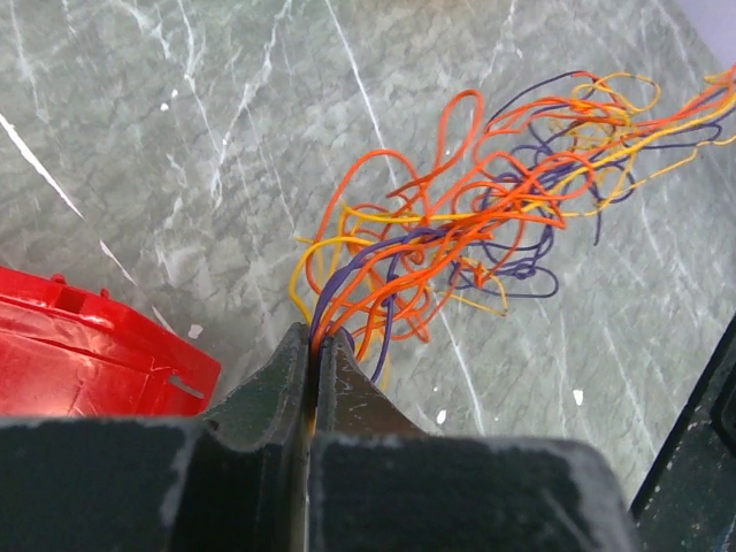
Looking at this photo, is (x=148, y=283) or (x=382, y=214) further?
(x=382, y=214)

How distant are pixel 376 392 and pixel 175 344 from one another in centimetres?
11.2

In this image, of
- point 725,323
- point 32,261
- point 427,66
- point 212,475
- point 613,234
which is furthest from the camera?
point 725,323

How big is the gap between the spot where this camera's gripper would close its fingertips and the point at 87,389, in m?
0.13

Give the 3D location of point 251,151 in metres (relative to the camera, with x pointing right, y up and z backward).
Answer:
(-0.065, 0.070, -0.274)

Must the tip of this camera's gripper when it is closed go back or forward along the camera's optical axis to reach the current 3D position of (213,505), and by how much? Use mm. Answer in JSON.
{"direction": "back", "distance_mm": 108}

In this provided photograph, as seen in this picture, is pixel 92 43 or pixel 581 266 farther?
pixel 581 266

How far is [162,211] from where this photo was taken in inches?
9.61

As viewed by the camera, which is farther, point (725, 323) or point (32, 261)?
point (725, 323)

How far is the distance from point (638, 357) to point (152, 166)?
0.34m

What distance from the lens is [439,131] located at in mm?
337

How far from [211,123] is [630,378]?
323mm

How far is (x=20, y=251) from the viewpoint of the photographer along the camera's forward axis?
212 mm

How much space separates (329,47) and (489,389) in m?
0.24

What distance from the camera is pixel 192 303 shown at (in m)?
0.24

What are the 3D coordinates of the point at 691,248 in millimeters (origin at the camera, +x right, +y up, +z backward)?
(270, 22, -425)

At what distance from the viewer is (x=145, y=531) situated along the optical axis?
0.096 ft

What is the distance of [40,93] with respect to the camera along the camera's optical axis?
9.20 inches

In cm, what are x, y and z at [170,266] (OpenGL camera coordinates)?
(-9.7, 0.5, -23.9)

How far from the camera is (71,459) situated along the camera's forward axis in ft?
0.10

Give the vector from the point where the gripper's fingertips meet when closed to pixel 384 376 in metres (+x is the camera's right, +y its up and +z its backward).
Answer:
(0.023, -0.037, -0.123)

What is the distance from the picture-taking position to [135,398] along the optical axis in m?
0.21

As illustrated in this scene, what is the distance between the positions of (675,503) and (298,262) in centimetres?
30.0

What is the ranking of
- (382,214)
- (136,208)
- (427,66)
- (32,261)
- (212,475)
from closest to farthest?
(212,475), (32,261), (136,208), (382,214), (427,66)

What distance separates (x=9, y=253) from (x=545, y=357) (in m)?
0.30

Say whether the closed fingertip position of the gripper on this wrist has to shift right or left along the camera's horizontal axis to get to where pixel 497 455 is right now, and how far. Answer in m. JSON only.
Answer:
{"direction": "right", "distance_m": 0.022}

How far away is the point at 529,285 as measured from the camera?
13.24 inches
